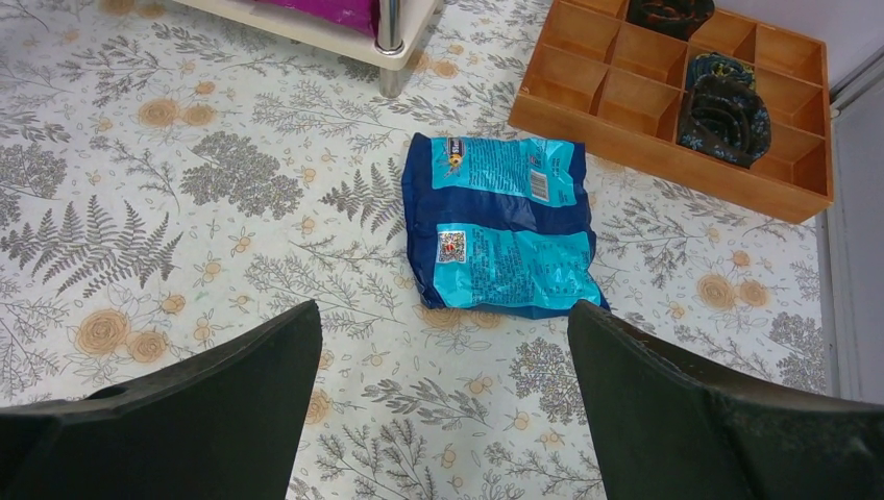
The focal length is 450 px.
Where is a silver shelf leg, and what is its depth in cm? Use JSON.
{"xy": [391, 46], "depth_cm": 45.2}
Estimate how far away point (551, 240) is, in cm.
41.7
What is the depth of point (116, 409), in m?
0.06
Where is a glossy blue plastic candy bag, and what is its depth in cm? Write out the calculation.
Pixel: (501, 236)
Edges: (406, 224), (591, 230)
Apparent size = √((591 - 406)² + (230 - 224)²) = 185 px
Physical size ≈ 17.4 cm
Distance = focal length × physical size / apparent size = 450 × 17.4 / 185 = 42.3 cm
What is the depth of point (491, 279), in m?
0.39
